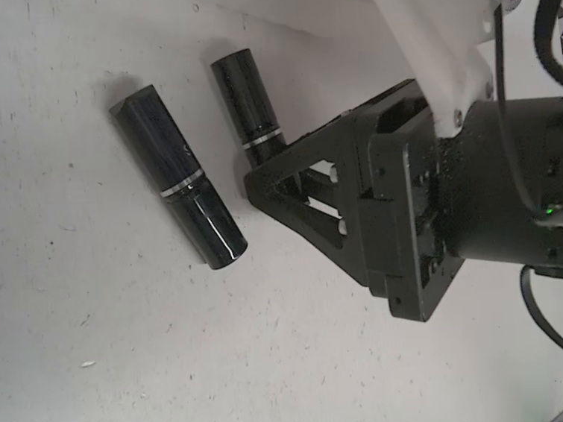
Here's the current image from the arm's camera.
the round black lipstick near x=247, y=103 depth (cm) = 24.8
the round black lipstick near x=247, y=103 ↔ pixel x=181, y=130 distance (cm) = 3.4
pixel x=262, y=260 distance from lens (cm) = 26.6
farther of pixel x=228, y=337 and pixel x=370, y=129 = pixel x=228, y=337
camera distance difference pixel x=181, y=130 vs pixel x=39, y=215 (cm) = 4.9
far object pixel x=341, y=341 vs pixel x=130, y=34 = pixel x=341, y=341
